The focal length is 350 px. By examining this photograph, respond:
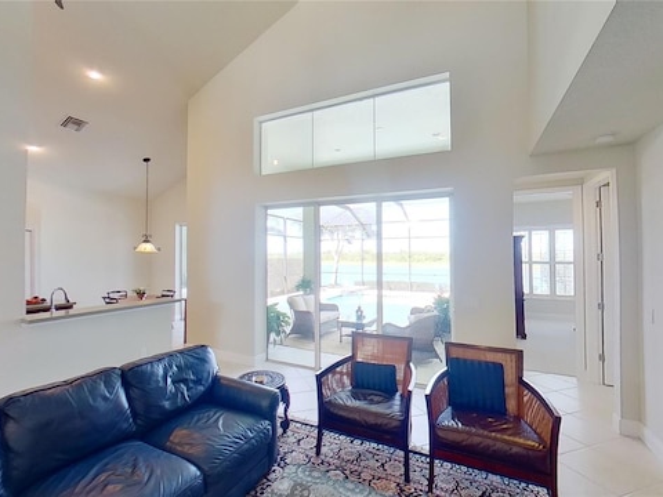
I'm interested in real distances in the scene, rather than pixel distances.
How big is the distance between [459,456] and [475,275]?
6.58 feet

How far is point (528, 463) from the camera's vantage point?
7.17 feet

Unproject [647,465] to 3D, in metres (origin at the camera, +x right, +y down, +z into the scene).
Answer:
(2.31, 1.61, 2.81)

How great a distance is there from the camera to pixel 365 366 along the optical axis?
10.1 feet

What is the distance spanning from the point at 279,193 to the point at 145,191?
477 cm

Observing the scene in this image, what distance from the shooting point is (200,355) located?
8.67ft

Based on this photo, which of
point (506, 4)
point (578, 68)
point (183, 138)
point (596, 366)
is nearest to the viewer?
point (578, 68)

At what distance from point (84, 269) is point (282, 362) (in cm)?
514

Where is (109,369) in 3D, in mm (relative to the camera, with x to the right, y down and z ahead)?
(-1421, 771, 2111)

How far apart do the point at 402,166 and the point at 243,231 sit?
2349 mm

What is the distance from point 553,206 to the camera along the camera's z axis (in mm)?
8802

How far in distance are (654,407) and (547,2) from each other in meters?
3.36

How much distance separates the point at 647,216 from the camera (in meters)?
3.15

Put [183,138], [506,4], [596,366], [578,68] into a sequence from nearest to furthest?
[578,68], [506,4], [596,366], [183,138]

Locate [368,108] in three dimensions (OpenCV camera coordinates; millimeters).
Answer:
(446, -1804, 4551)

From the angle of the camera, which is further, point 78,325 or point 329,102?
point 329,102

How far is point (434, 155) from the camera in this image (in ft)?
13.4

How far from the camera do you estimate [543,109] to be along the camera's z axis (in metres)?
3.07

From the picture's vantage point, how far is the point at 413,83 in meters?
4.23

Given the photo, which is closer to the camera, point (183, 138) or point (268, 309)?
point (268, 309)

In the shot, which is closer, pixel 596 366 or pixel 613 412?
pixel 613 412

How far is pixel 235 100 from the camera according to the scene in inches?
201

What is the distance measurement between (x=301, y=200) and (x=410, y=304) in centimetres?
196
